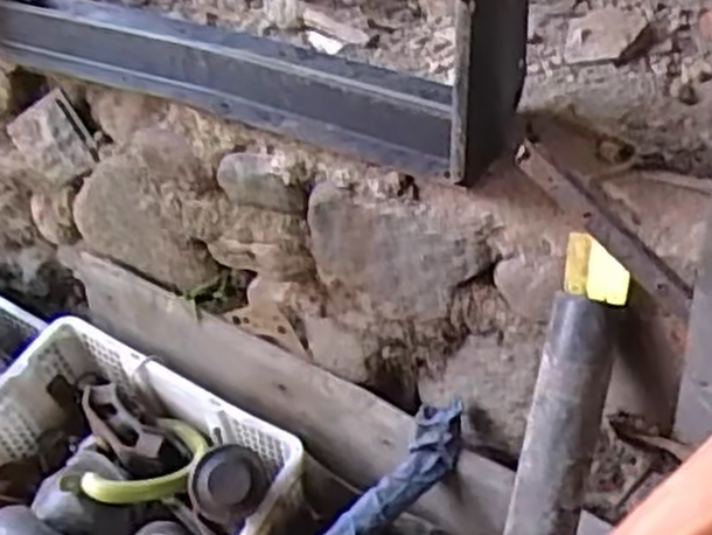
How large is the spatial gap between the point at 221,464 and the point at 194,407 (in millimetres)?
188

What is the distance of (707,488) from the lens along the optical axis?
1.355 ft

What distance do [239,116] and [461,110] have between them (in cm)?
35.5

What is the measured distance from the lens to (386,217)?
1089mm

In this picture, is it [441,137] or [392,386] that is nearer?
[441,137]

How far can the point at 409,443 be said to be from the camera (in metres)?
1.227

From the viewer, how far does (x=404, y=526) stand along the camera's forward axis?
1.300 metres

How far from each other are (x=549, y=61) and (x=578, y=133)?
0.574ft

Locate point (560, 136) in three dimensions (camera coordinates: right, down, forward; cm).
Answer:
(24.6, -15.7, 110.3)

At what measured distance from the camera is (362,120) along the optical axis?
3.681 feet

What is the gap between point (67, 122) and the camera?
1.384m

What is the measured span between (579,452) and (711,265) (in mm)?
261

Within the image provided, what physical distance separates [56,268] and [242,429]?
0.484 metres

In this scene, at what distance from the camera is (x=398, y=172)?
3.570ft

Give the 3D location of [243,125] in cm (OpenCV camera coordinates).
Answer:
(-14.2, -18.0, 119.3)

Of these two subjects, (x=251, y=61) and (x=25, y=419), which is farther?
(x=25, y=419)

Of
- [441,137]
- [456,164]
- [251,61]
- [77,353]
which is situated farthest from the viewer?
[77,353]

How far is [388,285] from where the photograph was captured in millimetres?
1143

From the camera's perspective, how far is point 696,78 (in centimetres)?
116.4

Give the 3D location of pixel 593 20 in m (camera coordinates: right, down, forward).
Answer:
(0.327, -0.339, 1.261)

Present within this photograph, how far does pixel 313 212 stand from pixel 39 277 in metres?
0.649

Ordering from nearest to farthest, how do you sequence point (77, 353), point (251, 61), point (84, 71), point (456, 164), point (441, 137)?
1. point (456, 164)
2. point (441, 137)
3. point (251, 61)
4. point (84, 71)
5. point (77, 353)

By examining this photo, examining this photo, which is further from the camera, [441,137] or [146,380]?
[146,380]
